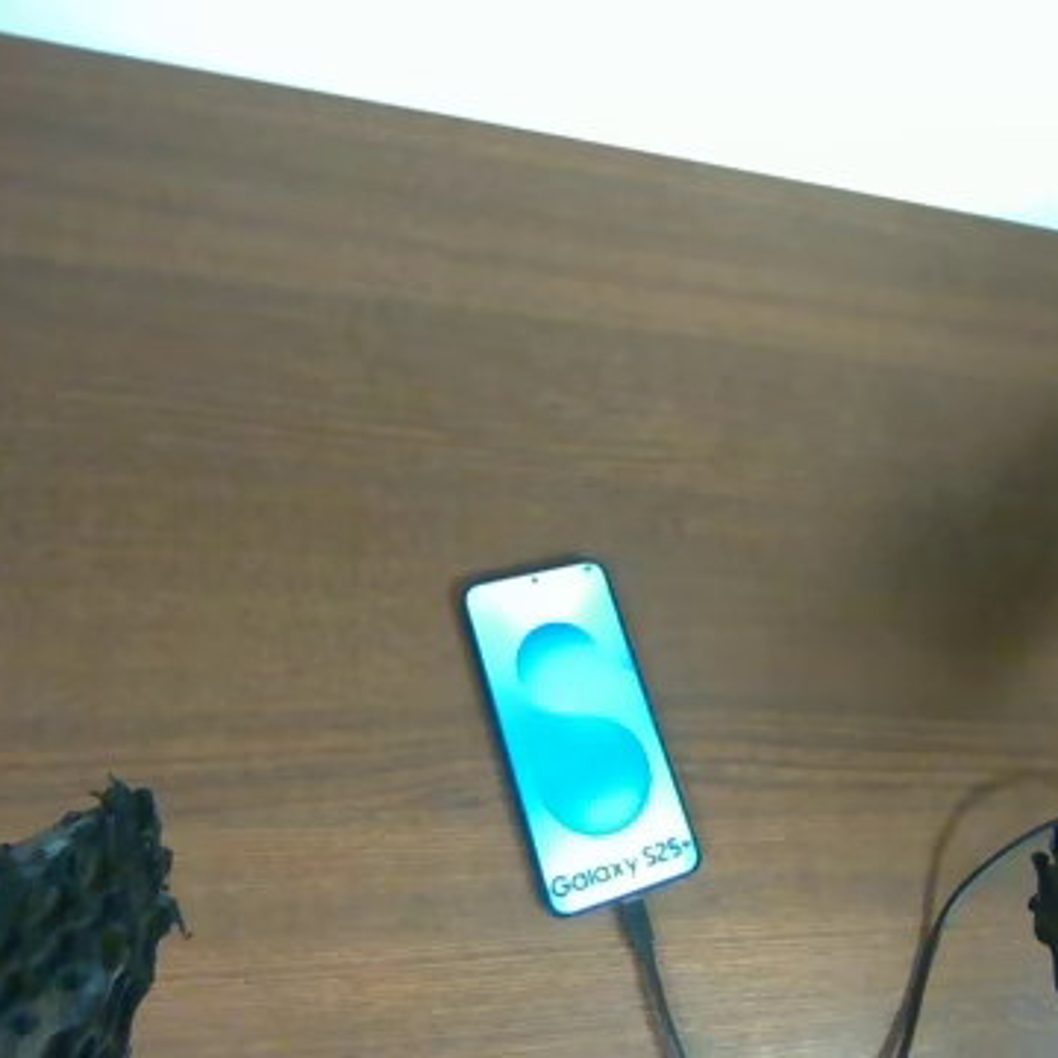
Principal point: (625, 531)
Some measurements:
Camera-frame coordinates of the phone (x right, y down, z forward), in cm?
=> (-2.4, 8.4, 45.4)
